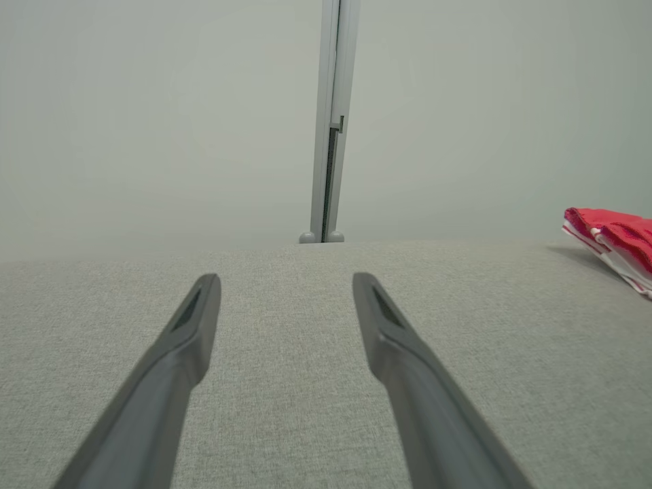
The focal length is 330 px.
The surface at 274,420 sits 0.20 m from the camera.
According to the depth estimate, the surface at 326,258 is 0.42 m from the camera.
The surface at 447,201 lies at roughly 0.85 m from the camera.
